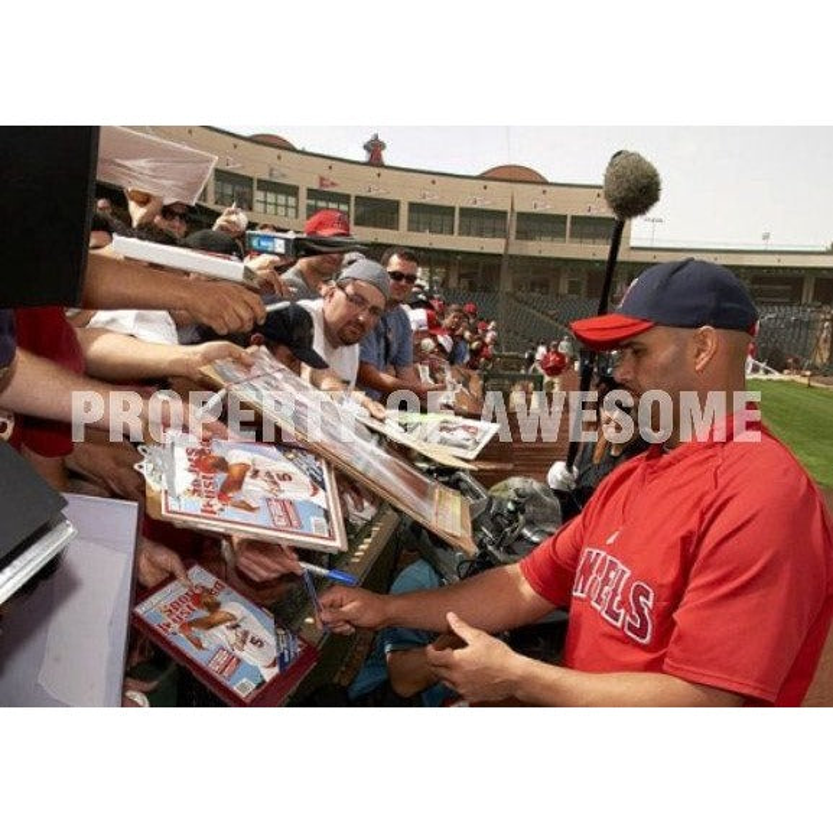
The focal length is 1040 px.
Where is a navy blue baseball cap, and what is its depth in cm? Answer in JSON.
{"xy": [673, 303], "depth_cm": 162.3}
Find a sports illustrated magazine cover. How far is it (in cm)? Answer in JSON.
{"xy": [254, 493], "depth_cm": 142.5}
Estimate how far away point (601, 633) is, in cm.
159.7
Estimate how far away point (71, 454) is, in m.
1.811
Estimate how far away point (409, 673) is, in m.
1.778
